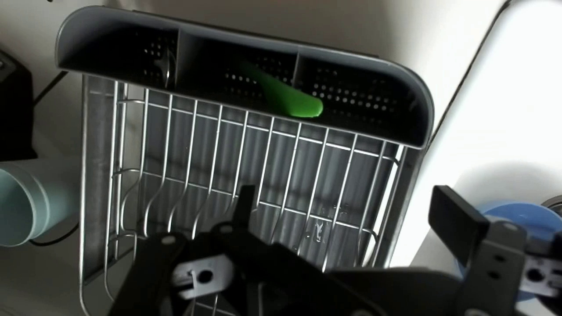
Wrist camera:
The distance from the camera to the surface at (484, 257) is 9.2 cm.
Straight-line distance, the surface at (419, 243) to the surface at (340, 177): 13.5 cm.
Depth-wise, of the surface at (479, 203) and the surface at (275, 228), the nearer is the surface at (275, 228).
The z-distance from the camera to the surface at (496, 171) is 53.4 cm.
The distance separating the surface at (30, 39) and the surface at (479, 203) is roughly 73.1 cm.
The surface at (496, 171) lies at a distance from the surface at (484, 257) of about 53.2 cm.
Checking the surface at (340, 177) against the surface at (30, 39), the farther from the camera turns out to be the surface at (30, 39).
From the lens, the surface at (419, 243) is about 40.0 cm away.
